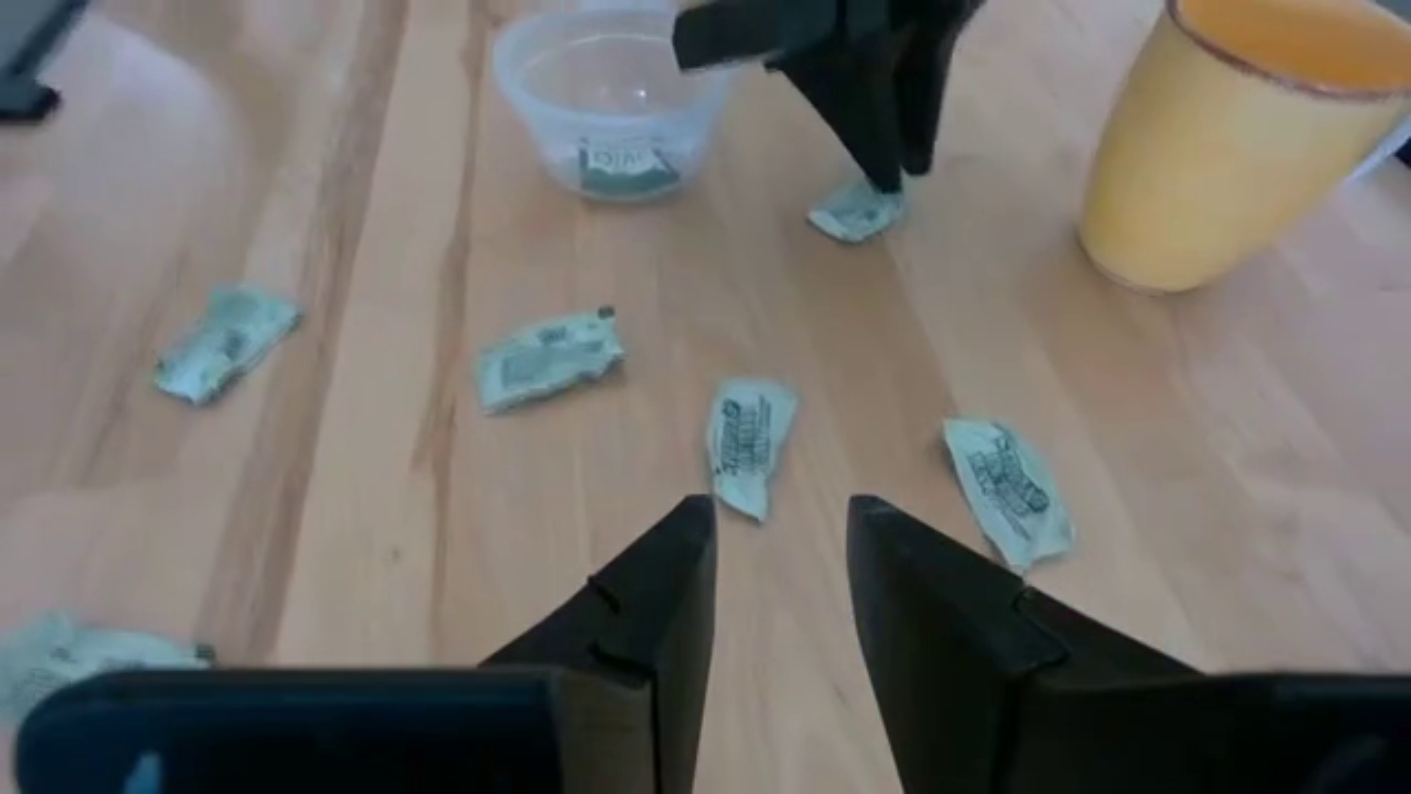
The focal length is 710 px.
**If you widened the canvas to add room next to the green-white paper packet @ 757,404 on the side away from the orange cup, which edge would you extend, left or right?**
left

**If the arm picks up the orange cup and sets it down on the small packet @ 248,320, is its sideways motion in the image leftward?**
yes

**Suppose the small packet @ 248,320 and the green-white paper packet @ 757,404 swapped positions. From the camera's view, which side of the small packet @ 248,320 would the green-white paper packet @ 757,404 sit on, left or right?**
left

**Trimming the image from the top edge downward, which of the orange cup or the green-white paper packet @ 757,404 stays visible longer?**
the green-white paper packet

